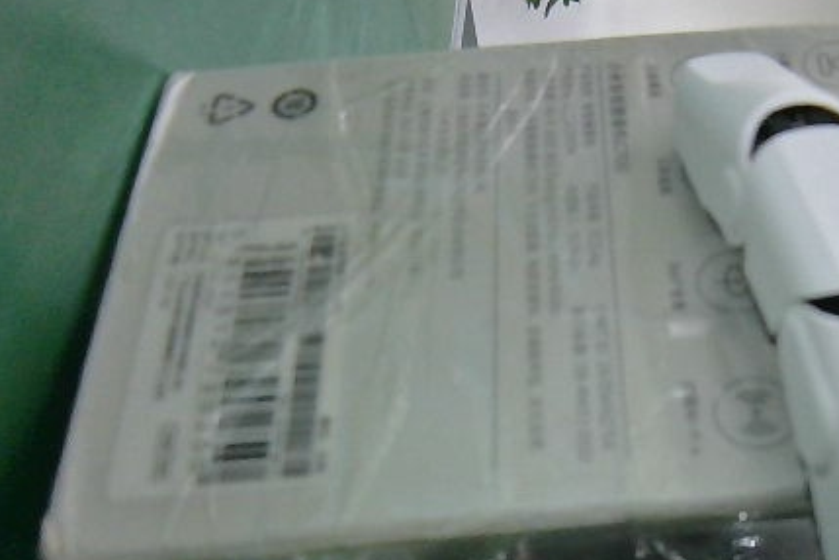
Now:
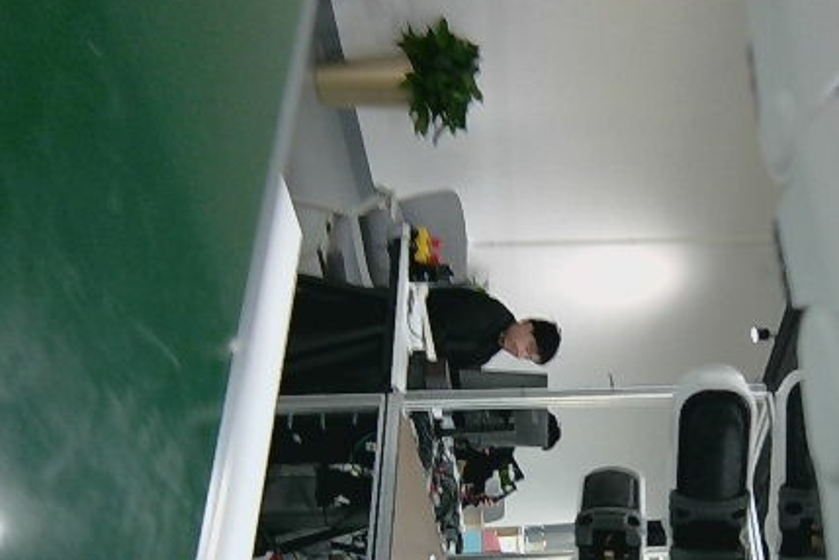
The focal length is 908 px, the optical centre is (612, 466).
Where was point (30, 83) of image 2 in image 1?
out of view
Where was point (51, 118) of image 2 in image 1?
out of view
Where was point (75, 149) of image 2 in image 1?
out of view
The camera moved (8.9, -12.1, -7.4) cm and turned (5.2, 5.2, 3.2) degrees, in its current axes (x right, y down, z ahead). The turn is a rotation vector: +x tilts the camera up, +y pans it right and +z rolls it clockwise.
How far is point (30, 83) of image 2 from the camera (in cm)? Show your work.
Same point in image 1: out of view, so can't triangulate
Depth: about 29.2 cm
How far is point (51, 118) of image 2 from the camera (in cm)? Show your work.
Same point in image 1: out of view, so can't triangulate
Depth: about 30.4 cm
